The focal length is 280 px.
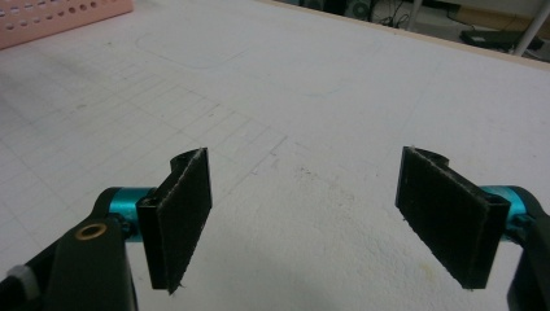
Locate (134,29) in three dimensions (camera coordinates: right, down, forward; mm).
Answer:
(-198, -178, 395)

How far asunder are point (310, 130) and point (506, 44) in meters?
2.196

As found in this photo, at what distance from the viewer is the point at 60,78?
30.2 cm

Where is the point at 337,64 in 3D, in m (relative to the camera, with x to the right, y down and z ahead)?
(0.072, -0.104, 0.321)

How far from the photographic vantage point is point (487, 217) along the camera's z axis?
0.064 metres

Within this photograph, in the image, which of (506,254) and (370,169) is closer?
(506,254)

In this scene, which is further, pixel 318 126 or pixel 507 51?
pixel 507 51

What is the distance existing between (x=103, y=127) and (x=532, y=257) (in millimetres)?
278

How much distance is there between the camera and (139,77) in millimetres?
303

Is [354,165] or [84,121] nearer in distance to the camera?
[354,165]

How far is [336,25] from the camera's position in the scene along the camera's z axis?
404 millimetres

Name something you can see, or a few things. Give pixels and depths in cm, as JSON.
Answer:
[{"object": "mat", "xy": [305, 97], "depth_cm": 27.4}]

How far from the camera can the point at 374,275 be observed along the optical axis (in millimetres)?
153

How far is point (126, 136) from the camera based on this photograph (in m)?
0.234

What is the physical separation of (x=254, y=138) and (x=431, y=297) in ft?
0.518

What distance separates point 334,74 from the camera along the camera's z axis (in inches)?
11.98

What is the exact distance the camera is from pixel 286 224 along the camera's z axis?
0.576 feet

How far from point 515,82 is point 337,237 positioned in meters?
0.280
